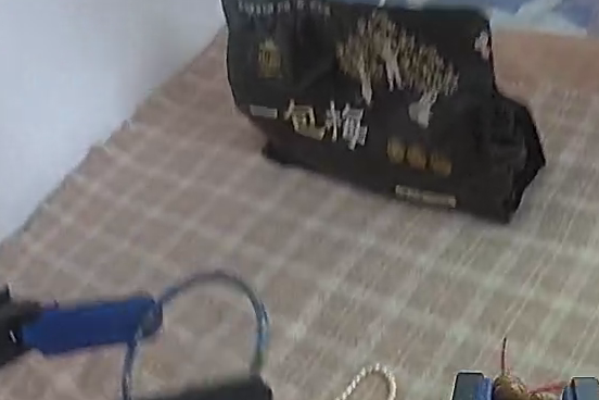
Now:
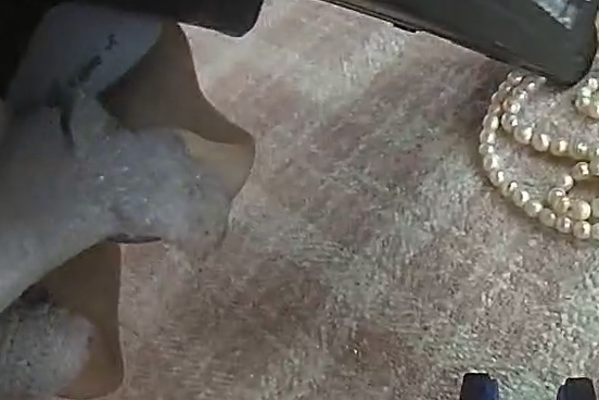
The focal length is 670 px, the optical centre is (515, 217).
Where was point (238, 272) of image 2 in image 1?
out of view
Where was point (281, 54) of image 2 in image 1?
out of view
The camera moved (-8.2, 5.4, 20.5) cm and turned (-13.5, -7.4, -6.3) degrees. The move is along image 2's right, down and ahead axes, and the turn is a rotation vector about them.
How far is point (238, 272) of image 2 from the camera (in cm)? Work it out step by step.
Same point in image 1: out of view, so can't triangulate
Depth by eye ≈ 15.4 cm
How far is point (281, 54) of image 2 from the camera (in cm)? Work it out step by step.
Same point in image 1: out of view, so can't triangulate
Depth by eye ≈ 19.5 cm
